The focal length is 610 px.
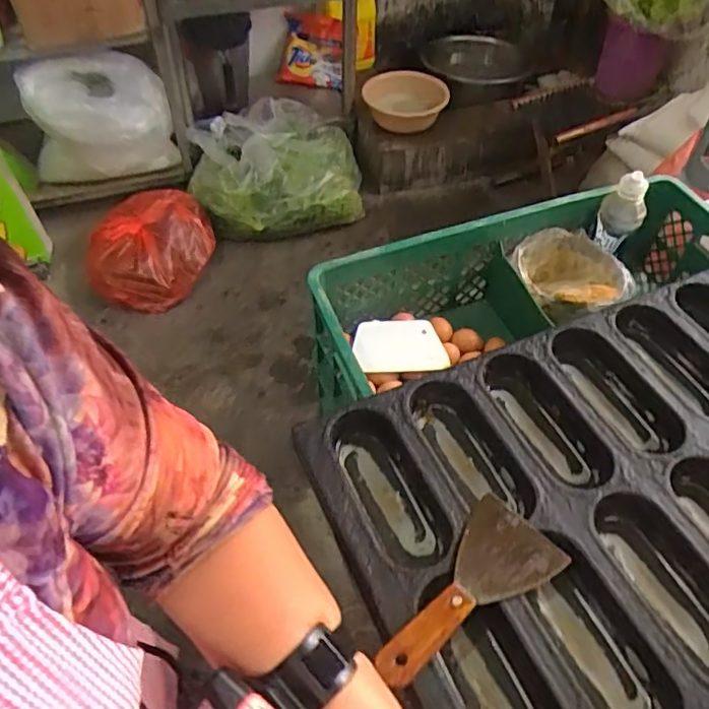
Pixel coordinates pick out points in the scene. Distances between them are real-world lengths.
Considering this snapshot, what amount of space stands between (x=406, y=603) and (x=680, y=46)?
2387 millimetres

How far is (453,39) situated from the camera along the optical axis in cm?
234.2

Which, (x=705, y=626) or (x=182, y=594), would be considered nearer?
(x=182, y=594)

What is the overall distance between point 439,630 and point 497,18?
2469 millimetres

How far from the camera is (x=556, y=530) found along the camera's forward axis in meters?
0.58

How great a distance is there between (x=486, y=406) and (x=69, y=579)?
19.80 inches

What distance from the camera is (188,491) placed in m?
0.35

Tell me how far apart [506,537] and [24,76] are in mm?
1659

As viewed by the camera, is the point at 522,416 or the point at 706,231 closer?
the point at 522,416

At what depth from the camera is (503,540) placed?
0.57 metres

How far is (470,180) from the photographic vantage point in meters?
2.10

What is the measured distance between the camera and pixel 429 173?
6.892 feet

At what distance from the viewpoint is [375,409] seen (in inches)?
26.08

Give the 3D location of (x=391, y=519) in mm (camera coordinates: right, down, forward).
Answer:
(38, 169, 625)

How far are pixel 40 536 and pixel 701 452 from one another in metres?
0.63

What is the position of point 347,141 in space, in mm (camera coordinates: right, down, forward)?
(-22, -712, 2048)

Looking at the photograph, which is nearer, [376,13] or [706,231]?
[706,231]

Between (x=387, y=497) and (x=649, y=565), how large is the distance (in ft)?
0.86

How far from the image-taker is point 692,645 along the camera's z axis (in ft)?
1.81

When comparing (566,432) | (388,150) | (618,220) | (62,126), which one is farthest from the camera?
(388,150)

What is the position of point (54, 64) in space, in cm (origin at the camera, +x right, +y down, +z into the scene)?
(-75.8, -73.2, 154.5)

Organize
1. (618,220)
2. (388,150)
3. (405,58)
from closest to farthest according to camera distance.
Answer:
(618,220)
(388,150)
(405,58)

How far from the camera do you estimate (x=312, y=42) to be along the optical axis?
6.593 feet
